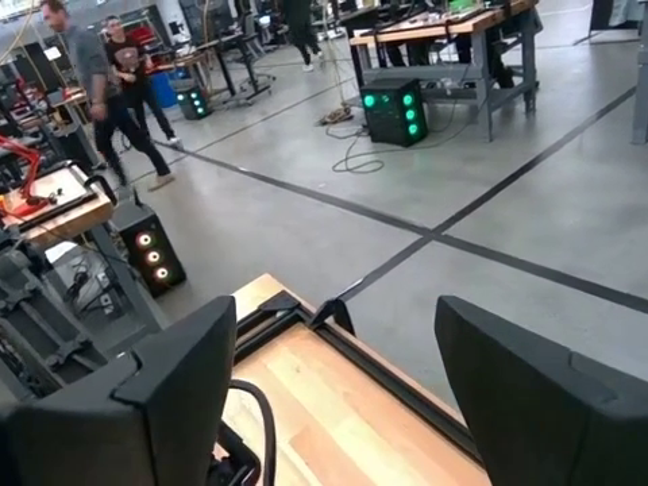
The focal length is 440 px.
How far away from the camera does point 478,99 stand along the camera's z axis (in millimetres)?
3272

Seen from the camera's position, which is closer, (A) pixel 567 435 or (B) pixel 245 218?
(A) pixel 567 435

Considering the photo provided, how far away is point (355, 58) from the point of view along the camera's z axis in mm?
4000

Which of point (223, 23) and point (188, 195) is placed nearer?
point (188, 195)

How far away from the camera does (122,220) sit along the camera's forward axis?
2.527m

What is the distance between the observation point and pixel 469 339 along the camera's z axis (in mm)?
91

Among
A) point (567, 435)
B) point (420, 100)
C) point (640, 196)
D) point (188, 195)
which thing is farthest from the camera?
point (188, 195)

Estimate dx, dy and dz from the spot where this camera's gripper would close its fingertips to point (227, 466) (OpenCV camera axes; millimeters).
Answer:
(-73, 141, 198)

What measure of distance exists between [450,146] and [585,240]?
1.539 meters

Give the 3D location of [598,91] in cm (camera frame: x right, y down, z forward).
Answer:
(218.0, -120.8, 357.3)

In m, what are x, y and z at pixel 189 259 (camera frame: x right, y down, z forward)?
(-0.921, 0.115, 2.951)

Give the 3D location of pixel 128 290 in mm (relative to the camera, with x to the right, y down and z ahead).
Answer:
(-898, 220, 1964)

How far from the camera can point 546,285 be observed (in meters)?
1.921

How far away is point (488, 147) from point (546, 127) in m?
0.455

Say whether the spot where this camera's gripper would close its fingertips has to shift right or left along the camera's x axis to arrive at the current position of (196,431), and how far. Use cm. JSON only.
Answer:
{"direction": "left", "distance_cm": 2.8}

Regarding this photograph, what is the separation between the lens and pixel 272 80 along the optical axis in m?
6.857

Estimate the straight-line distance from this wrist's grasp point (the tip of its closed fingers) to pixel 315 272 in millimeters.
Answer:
2347

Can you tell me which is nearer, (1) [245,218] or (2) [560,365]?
(2) [560,365]

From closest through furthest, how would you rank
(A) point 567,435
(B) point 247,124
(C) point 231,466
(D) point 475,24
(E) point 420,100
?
1. (A) point 567,435
2. (C) point 231,466
3. (D) point 475,24
4. (E) point 420,100
5. (B) point 247,124

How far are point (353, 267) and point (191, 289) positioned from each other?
100.2 cm

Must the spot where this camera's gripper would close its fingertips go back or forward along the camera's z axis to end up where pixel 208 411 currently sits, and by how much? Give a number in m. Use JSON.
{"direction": "back", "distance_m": 0.025}

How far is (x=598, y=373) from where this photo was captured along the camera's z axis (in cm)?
6.9

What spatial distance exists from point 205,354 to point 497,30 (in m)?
3.624

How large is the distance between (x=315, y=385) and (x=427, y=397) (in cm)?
16.7

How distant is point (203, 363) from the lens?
80 mm

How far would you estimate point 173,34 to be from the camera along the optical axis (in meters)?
5.972

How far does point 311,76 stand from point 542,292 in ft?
17.563
